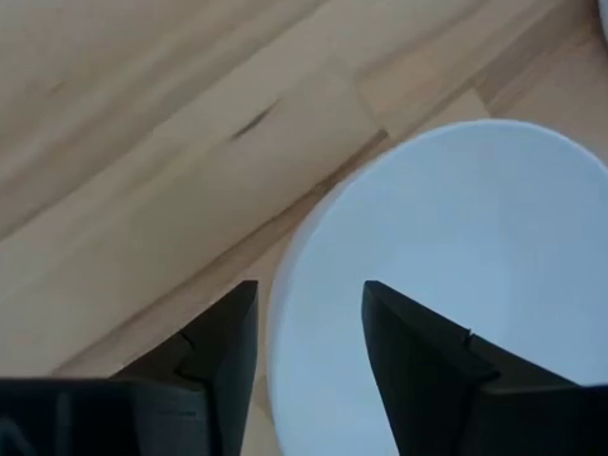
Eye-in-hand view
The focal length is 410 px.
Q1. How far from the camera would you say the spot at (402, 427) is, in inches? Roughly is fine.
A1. 3 in

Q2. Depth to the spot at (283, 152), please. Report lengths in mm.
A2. 178 mm

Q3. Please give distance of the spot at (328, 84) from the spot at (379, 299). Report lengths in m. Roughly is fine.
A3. 0.12 m

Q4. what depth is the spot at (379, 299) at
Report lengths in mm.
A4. 91 mm

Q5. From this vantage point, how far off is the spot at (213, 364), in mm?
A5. 62 mm

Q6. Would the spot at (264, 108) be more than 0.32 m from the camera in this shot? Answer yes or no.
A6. no

